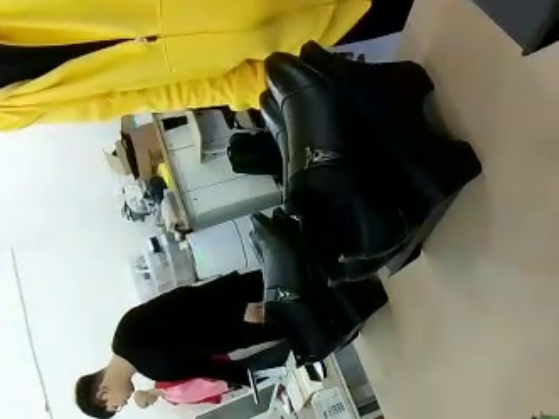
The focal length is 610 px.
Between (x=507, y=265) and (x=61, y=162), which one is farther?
(x=61, y=162)

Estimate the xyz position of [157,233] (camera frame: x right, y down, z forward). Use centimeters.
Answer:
(-103.9, 18.9, 513.8)

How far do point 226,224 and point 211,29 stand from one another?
370.8 centimetres

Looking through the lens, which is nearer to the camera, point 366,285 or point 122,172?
point 366,285

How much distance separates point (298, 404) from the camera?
2.54 m

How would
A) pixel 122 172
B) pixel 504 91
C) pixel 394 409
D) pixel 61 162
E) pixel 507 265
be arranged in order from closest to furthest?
1. pixel 504 91
2. pixel 507 265
3. pixel 394 409
4. pixel 122 172
5. pixel 61 162

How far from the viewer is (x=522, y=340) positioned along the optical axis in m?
0.62

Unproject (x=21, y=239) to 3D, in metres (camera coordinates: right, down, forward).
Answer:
(-2.328, 0.229, 5.179)

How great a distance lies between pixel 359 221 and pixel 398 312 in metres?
0.36

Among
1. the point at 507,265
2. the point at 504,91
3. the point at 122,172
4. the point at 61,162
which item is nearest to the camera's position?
the point at 504,91

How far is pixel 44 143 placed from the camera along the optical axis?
5.23m

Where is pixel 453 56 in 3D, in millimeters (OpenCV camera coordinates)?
(180, -164, 615)

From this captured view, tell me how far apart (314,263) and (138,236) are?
448.8 centimetres

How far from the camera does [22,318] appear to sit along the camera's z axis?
4.93m

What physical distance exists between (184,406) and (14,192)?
2.40 metres

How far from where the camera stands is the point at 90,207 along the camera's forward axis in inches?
209.37

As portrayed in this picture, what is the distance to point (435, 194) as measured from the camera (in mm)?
610

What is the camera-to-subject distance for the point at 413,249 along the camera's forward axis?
741mm

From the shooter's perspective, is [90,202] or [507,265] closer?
[507,265]

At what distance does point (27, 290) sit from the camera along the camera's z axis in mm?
5009

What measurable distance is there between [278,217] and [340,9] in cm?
37.3

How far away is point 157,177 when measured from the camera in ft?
14.92
